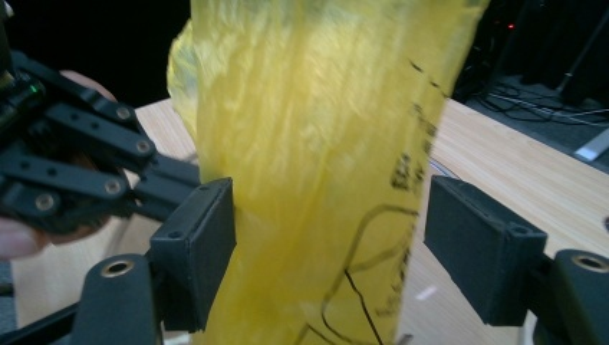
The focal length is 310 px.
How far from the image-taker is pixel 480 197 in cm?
7.7

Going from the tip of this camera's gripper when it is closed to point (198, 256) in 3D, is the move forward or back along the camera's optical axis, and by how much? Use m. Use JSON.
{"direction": "back", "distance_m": 0.046}

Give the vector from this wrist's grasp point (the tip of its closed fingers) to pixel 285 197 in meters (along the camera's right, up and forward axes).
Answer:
(-0.015, -0.002, -0.012)

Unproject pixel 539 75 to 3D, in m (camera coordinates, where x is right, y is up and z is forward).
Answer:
(1.402, 0.577, 1.844)

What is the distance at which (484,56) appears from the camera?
5.234ft

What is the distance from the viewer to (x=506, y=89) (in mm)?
1828

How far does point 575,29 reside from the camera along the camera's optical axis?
5.371 ft

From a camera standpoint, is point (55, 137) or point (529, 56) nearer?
point (55, 137)

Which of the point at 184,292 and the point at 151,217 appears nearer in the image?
the point at 184,292

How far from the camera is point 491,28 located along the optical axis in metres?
1.491

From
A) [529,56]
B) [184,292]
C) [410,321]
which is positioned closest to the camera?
[184,292]

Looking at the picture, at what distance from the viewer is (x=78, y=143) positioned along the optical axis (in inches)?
5.73

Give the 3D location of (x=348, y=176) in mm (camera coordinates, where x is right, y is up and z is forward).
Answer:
(14, -1, 97)

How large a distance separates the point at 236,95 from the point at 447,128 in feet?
1.406

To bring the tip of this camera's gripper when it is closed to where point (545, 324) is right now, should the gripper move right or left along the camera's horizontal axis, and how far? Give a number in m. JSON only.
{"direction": "right", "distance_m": 0.038}

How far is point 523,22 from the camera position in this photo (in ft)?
4.227

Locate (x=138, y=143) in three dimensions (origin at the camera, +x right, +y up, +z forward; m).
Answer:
(-0.075, 0.013, 0.141)

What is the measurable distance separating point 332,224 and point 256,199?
28 mm

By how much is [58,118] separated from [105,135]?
0.070 ft

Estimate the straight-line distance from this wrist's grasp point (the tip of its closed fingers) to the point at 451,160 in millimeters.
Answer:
349

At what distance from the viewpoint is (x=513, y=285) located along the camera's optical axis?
0.214 feet

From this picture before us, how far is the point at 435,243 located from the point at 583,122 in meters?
2.077

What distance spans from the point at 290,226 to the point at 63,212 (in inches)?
3.55

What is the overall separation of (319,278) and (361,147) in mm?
50

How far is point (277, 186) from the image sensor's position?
3.95 inches

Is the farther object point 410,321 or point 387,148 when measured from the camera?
point 410,321

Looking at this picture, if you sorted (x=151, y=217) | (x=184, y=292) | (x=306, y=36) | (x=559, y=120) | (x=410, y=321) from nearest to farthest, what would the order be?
(x=184, y=292), (x=306, y=36), (x=151, y=217), (x=410, y=321), (x=559, y=120)
